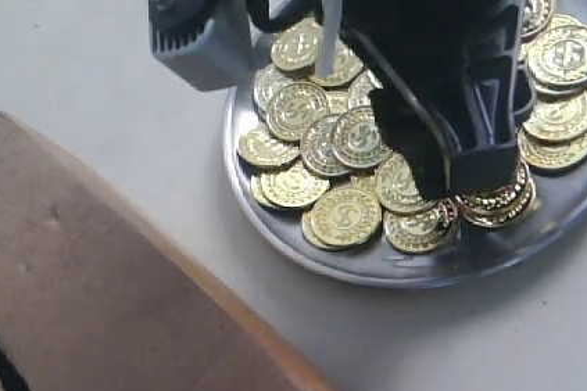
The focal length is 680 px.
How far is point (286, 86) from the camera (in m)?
0.363
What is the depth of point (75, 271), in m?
0.236
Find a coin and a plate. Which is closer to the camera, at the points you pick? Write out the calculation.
Coin: at (300, 103), depth ≈ 35.7 cm
Plate: at (571, 196), depth ≈ 29.9 cm
Comparison: 29.9 < 35.7
Closer to the camera: plate
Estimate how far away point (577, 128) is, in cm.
31.0
